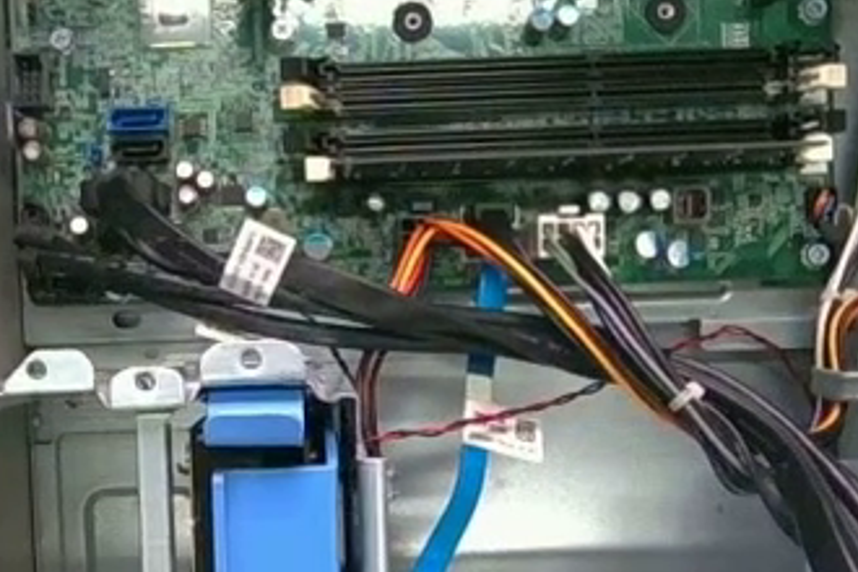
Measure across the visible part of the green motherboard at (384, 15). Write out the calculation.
True size ~ 24.3 cm
Opposite edges: (11, 15), (833, 15)
Apparent size = 833 - 11 = 822 px
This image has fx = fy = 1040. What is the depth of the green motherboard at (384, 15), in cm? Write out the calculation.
Depth = focal length * true size / apparent size = 1040 * 24.3 / 822 = 30.7 cm
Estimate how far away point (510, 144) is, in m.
0.297
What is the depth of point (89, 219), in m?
0.304
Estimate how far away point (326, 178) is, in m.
0.288
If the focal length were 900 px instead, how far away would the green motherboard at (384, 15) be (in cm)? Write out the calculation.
Depth = focal length * true size / apparent size = 900 * 24.3 / 822 = 26.6 cm
